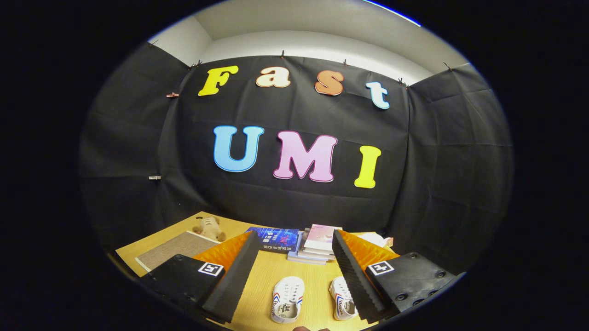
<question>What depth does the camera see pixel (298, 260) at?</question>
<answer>It's about 50 centimeters away.</answer>
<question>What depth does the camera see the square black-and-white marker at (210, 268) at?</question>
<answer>It's about 6 centimeters away.</answer>
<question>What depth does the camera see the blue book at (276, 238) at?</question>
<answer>It's about 60 centimeters away.</answer>
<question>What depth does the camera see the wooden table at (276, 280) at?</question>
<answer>It's about 38 centimeters away.</answer>
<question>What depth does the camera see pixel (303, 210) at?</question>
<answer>It's about 89 centimeters away.</answer>
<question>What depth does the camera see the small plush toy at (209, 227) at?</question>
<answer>It's about 58 centimeters away.</answer>
